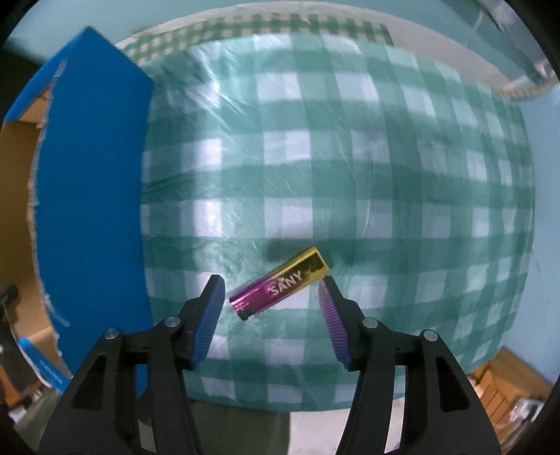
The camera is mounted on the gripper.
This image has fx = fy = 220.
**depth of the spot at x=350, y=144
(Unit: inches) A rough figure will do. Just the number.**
6

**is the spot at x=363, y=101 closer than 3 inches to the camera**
nope

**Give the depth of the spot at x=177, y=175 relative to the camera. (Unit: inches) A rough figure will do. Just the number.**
6

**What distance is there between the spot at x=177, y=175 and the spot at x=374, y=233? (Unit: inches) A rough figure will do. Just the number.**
7

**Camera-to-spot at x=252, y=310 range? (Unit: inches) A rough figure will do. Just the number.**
6

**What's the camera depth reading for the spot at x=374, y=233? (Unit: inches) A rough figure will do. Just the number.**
6

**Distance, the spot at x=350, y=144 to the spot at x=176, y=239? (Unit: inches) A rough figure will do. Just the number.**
6

